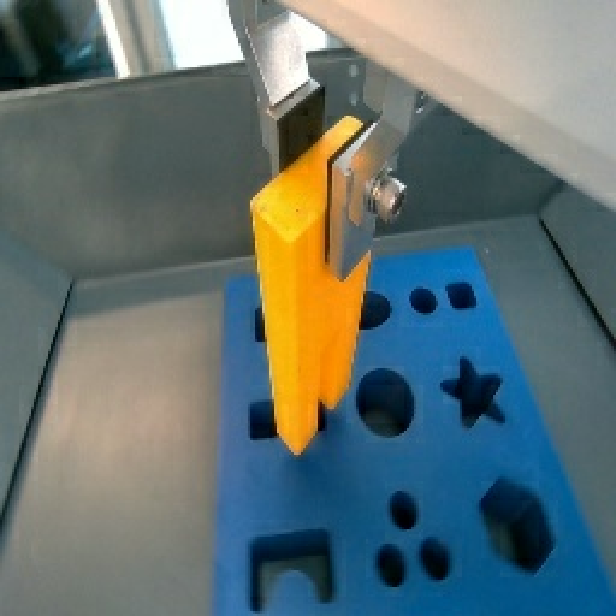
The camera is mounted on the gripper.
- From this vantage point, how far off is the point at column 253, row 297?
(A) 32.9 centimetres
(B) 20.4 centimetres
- A
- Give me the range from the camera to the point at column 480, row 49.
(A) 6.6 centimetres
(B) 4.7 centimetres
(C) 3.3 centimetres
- A
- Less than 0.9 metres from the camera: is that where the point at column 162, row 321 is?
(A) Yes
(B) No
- A
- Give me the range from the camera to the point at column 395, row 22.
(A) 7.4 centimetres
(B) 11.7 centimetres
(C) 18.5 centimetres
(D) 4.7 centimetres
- A
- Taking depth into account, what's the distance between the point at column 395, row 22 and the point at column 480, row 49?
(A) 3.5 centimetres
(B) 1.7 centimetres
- B
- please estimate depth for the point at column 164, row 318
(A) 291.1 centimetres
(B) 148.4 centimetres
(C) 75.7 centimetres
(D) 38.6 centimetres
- D
